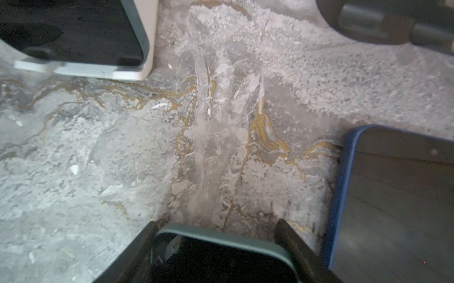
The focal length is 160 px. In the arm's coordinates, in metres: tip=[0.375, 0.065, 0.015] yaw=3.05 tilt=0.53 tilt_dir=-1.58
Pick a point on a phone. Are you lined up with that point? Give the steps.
Phone: pixel (388, 241)
Going straight down, the gripper lands at: (214, 225)
Error right in the image ≈ 0.097 m
Error up in the image ≈ -0.004 m
Image right, in the arm's axes = (cos(yaw), sin(yaw)) = (cos(3.05), sin(3.05)) = (-0.996, 0.091)
Image up, in the arm's axes = (-sin(yaw), cos(yaw)) = (-0.091, -0.996)
Move = error right × image right + error up × image up = 0.097 × (-0.996, 0.091) + (-0.004) × (-0.091, -0.996) = (-0.096, 0.013) m
New position = tip + move = (0.375, 0.065) + (-0.096, 0.013) = (0.279, 0.078) m
Length of the move = √((-0.096)² + 0.013²) = 0.097 m
Lined up (within 0.02 m)? 0.097 ≥ 0.02, so no
